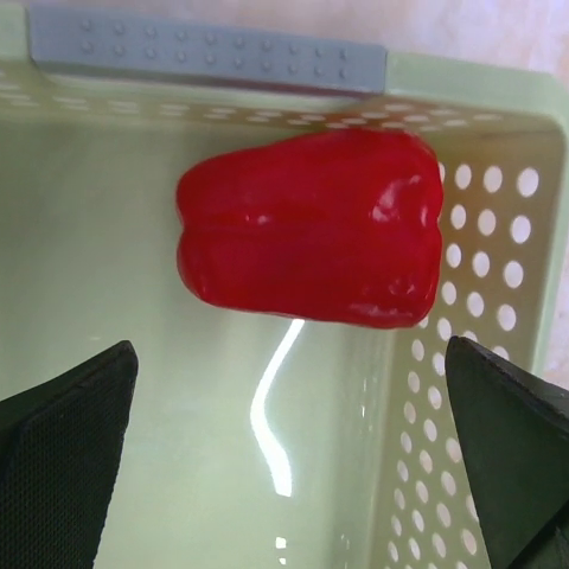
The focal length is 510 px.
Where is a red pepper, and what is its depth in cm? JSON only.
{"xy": [312, 242], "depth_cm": 15.1}
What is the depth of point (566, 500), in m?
0.083
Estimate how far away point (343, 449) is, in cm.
24.9
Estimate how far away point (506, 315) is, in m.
0.172
